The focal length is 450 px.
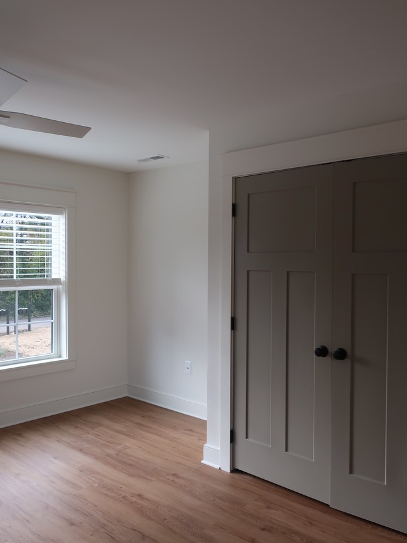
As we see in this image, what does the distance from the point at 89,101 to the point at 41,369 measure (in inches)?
104

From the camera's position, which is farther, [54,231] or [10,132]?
[54,231]

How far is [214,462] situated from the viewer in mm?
3326

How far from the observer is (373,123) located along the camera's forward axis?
8.41 ft

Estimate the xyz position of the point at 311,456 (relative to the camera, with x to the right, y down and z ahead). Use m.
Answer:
(0.69, 1.18, 2.83)

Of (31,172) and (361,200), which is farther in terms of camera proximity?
(31,172)

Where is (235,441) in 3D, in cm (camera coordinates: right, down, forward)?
(23, 123, 321)

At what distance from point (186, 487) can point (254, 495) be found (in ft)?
1.49

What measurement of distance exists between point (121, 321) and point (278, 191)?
2.73m

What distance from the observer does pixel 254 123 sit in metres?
3.11

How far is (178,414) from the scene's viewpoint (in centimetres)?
443

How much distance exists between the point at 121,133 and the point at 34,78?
1041mm

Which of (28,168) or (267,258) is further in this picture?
(28,168)

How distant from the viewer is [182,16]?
179cm

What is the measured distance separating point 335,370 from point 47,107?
2.48 m

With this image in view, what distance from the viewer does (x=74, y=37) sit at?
1.97m

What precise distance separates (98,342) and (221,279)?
2.10 m

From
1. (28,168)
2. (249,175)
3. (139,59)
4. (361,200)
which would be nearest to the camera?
(139,59)

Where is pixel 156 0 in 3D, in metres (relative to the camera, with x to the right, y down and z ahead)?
(-0.18, -1.03, 1.68)

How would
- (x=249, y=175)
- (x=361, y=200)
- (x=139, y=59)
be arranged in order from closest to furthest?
(x=139, y=59), (x=361, y=200), (x=249, y=175)

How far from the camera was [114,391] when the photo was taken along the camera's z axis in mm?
4926

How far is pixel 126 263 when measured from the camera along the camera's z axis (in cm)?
506

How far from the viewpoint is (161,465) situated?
3324mm
